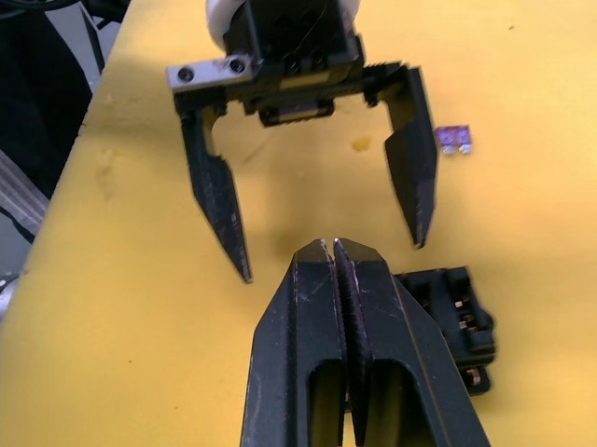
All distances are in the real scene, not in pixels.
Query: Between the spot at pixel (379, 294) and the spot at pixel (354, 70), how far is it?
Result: Approx. 11.3 centimeters.
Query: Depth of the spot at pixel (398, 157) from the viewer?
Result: Approx. 16.4 centimeters.
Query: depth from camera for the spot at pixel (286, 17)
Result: Approx. 13.5 centimeters.
